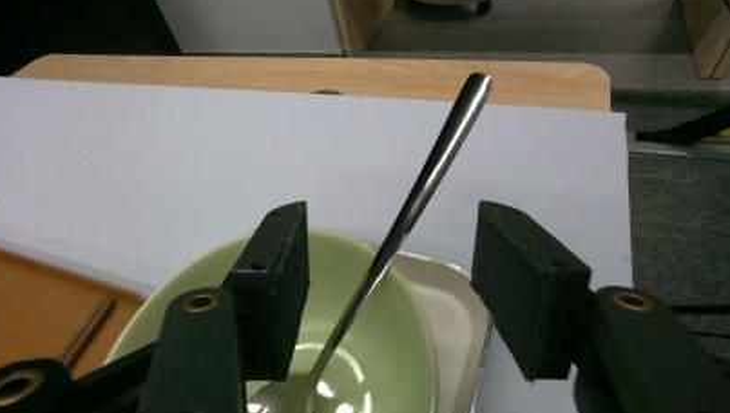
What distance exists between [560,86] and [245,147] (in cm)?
27.0

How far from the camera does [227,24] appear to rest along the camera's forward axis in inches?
60.90

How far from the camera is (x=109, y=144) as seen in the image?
1.210ft

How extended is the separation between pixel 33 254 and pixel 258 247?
0.305 meters

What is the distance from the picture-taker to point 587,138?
26.1 centimetres

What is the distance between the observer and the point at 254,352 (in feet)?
0.245

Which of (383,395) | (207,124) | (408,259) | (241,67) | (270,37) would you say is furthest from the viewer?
(270,37)

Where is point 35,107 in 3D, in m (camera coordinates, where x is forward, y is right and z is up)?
(0.453, -0.387, 0.116)

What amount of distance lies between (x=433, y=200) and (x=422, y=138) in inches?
2.37

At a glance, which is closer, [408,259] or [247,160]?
[408,259]

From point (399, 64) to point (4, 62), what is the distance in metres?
1.270

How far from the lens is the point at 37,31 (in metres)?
1.140

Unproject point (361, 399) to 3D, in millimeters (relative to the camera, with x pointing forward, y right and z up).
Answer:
(170, -2, -84)

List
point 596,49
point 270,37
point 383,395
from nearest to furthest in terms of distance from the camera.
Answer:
1. point 383,395
2. point 596,49
3. point 270,37

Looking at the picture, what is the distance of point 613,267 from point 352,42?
4.816ft

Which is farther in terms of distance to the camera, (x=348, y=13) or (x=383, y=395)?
(x=348, y=13)

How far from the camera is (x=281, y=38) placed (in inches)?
60.24

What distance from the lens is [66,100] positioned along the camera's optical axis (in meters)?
0.449

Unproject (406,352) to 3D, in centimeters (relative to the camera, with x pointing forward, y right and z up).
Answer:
(14.5, 1.5, -5.4)

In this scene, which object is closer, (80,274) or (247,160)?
(80,274)

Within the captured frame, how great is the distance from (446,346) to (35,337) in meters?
0.242

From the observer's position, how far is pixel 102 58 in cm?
56.2

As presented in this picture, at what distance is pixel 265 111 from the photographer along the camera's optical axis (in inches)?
13.97
